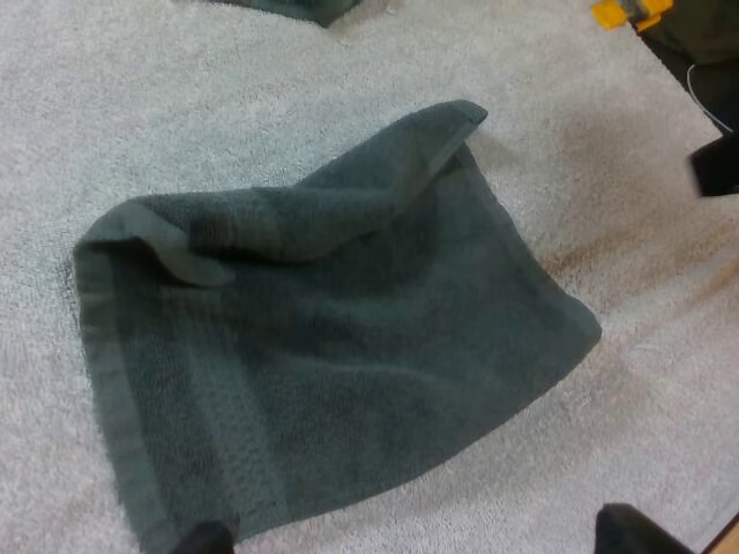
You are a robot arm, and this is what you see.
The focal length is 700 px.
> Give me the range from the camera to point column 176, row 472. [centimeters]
About 33.0 cm.
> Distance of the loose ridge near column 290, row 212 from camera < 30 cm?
No.
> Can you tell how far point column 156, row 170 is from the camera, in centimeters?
About 39.6 cm.
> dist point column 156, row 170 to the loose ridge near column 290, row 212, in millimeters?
About 77 mm.
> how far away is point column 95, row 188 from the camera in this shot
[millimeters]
About 378 mm.
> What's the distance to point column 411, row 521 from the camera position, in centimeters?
About 36.1 cm.
